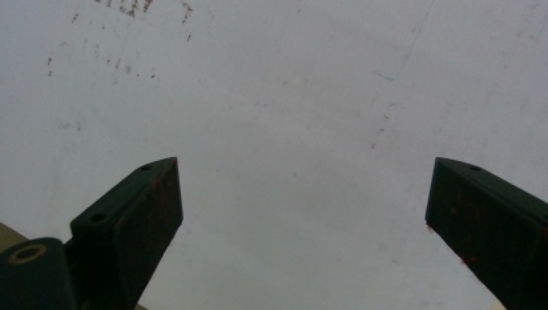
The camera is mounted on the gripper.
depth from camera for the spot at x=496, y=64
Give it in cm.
The camera is 18.2cm from the spot at x=496, y=64.
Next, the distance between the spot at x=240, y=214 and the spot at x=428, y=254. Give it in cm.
Straight line: 14.2cm.
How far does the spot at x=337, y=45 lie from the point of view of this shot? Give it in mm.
Looks like 202mm.
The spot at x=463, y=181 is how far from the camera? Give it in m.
That's 0.078m.
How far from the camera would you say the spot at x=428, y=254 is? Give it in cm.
Maybe 20.4cm.
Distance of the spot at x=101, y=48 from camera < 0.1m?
No.
